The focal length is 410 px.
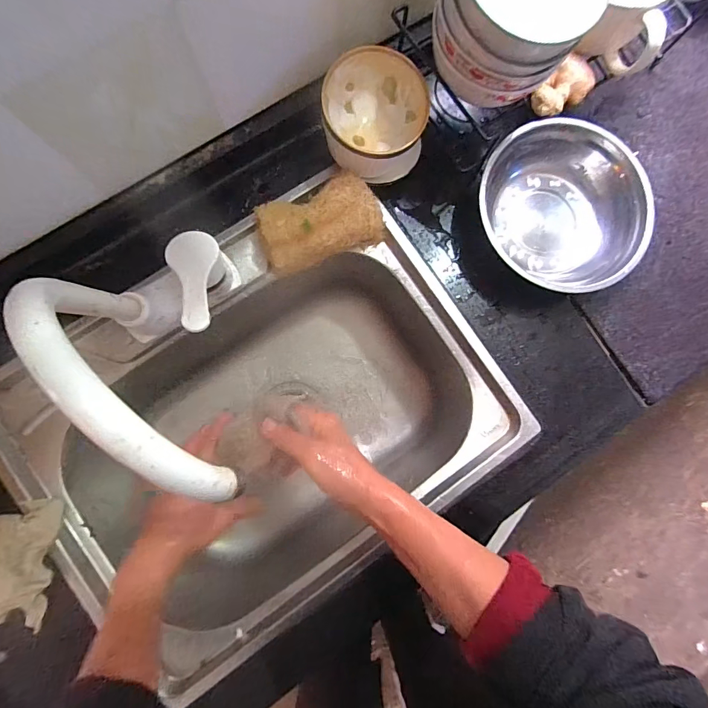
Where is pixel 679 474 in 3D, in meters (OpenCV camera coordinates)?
(0.959, 0.353, 1.178)

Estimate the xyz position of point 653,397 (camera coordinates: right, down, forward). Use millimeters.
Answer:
(373, 54, 498)

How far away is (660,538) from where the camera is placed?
44.16 inches

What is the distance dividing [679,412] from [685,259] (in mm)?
897

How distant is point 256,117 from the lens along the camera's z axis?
0.455 m

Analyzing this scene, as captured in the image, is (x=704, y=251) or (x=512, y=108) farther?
(x=704, y=251)

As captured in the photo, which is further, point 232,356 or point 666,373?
point 232,356

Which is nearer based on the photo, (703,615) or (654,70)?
(654,70)

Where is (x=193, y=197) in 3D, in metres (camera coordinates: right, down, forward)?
(-0.186, -0.181, 0.472)

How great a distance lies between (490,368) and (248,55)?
0.420 meters

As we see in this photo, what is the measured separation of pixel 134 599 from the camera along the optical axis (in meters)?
0.347

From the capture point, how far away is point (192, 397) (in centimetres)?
62.8

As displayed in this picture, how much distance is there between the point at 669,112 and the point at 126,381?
82.8 centimetres

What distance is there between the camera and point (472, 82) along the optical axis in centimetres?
39.0

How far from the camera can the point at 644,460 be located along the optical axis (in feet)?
3.901

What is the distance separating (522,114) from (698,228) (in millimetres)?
286

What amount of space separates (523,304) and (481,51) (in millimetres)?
275

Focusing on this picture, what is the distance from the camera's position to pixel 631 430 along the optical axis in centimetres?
119.2

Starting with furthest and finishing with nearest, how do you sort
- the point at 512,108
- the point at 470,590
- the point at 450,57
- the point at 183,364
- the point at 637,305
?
the point at 183,364 → the point at 637,305 → the point at 512,108 → the point at 450,57 → the point at 470,590

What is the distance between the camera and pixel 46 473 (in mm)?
458

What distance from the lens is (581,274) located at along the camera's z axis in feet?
1.606

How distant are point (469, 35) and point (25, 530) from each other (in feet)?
2.117

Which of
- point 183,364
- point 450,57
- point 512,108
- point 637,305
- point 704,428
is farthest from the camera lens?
point 704,428
